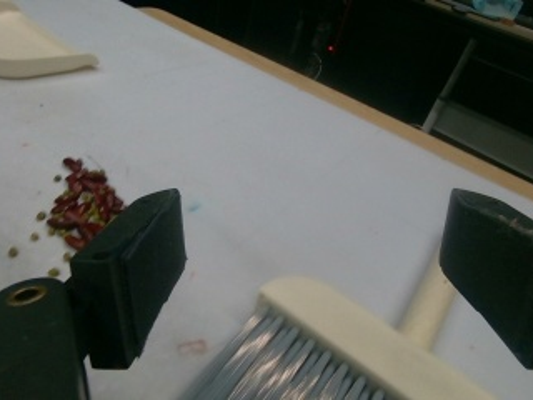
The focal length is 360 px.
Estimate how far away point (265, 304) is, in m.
0.194
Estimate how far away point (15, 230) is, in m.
0.211
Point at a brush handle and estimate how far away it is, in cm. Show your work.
Pixel: (428, 310)
Edges: (417, 292), (448, 308)
Apparent size = sqrt((448 - 417)^2 + (308 - 292)^2) = 35 px
Physical size ≈ 2.3 cm
Depth = focal length * physical size / apparent size = 360 * 2.3 / 35 = 23.7 cm
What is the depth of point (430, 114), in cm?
166.1
